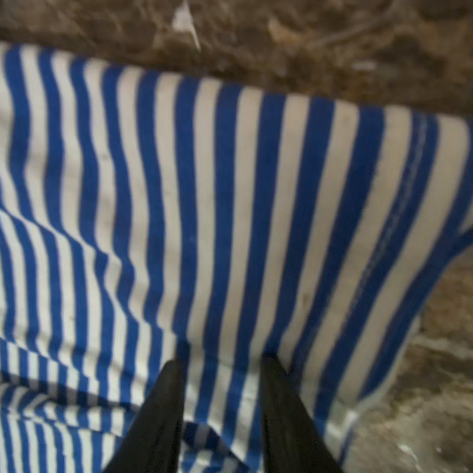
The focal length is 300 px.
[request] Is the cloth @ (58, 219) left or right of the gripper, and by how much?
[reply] Left 0.051 metres
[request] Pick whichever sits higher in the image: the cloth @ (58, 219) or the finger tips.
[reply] The cloth @ (58, 219)
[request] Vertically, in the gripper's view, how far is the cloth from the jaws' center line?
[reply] Up 0.042 metres
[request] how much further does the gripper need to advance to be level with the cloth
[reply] 0.018 metres
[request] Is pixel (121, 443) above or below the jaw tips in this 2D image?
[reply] Below
